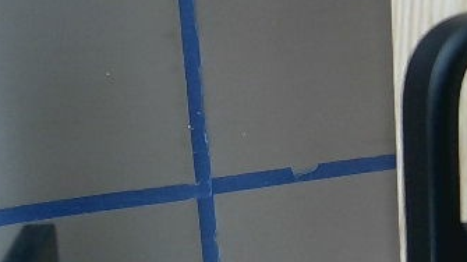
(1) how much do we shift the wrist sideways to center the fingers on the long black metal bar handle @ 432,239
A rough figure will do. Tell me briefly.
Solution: From here, 4 cm to the right.
